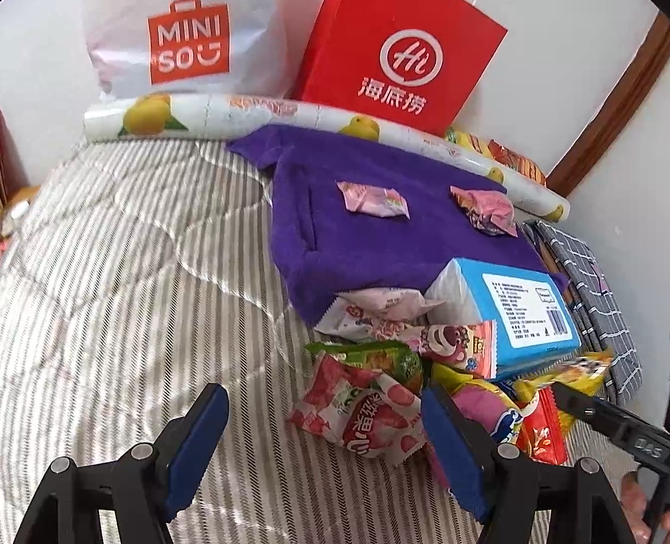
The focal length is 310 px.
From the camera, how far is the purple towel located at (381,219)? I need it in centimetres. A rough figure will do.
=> 31cm
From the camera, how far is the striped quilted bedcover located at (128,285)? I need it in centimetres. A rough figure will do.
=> 18cm
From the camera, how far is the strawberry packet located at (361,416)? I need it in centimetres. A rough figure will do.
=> 15cm
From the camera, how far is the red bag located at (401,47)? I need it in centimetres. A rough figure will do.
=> 31cm
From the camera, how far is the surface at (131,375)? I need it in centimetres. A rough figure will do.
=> 15cm
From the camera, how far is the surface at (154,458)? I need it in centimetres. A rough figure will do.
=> 6cm
